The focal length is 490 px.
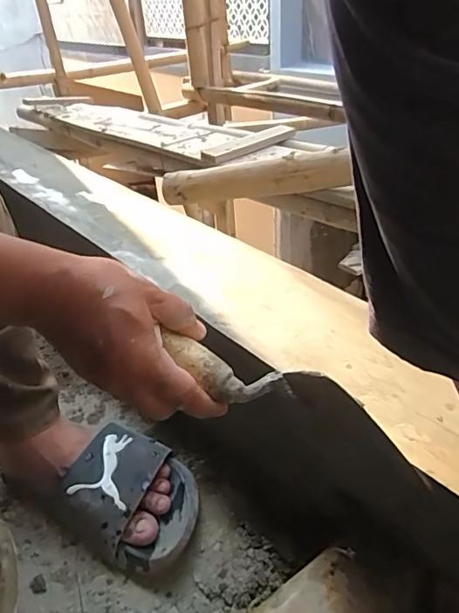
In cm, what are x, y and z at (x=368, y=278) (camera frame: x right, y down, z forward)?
(7.8, -1.6, 27.3)

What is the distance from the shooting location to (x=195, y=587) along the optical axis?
0.47 meters

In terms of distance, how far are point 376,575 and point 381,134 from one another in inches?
12.57

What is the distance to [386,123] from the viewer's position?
0.667ft

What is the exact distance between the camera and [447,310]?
0.23m

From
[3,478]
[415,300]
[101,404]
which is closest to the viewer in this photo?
[415,300]

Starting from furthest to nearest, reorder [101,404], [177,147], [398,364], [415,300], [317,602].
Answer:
[177,147]
[101,404]
[398,364]
[317,602]
[415,300]

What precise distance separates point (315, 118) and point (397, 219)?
1.47 m

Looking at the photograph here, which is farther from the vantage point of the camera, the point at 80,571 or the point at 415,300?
the point at 80,571

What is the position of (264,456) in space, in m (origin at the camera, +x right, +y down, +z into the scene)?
(0.037, 0.156, 0.512)

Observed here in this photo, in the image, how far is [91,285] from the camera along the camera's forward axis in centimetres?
31.3

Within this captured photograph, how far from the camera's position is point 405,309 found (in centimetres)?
25.6

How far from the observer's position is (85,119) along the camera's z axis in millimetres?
1541

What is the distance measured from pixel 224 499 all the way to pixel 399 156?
1.392 ft

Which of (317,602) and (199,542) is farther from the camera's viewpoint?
(199,542)

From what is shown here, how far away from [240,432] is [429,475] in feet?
0.86

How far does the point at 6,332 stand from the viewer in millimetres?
483

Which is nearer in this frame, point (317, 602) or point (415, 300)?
point (415, 300)

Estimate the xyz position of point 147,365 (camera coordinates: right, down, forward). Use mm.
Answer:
(-53, 38, 317)

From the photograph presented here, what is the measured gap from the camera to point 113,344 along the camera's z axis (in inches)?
12.25

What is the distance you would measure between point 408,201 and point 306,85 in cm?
253.9

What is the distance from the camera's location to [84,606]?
1.538 ft

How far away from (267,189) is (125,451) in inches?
21.46
